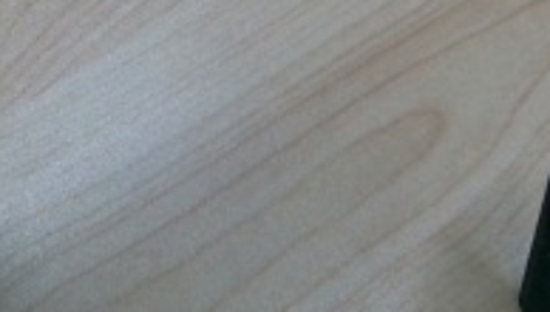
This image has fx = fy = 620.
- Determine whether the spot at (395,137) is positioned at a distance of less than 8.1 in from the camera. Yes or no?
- yes
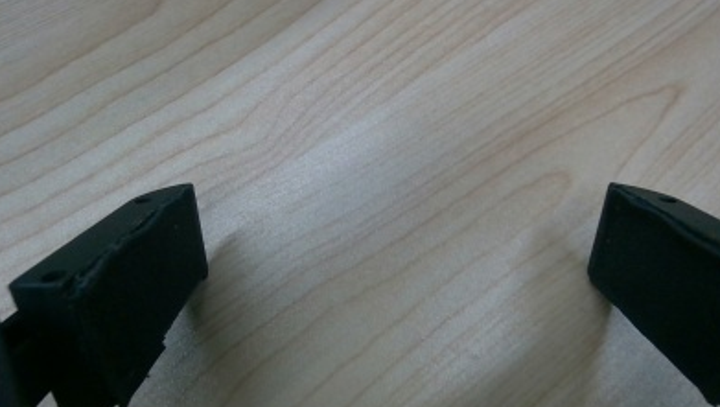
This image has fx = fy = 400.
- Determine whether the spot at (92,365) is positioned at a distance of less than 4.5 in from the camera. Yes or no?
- yes
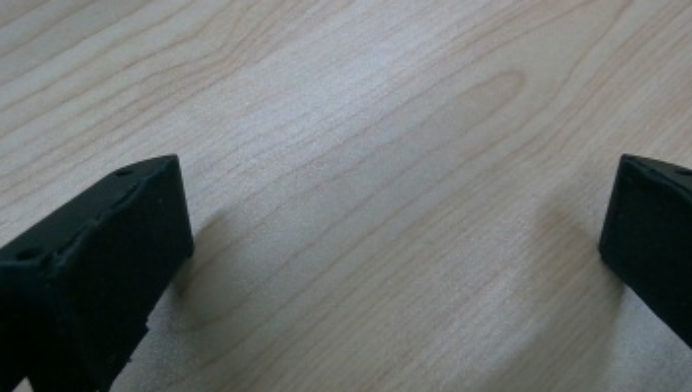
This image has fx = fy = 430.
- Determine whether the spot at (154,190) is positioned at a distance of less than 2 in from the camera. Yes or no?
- no
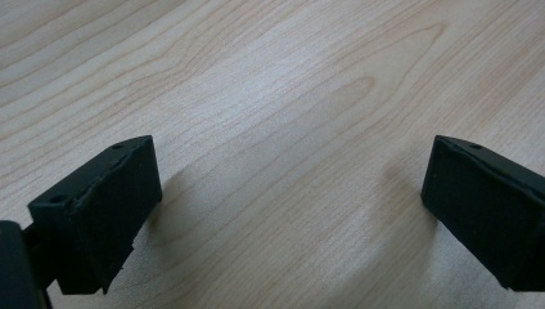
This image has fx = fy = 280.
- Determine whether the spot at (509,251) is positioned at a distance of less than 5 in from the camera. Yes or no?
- yes
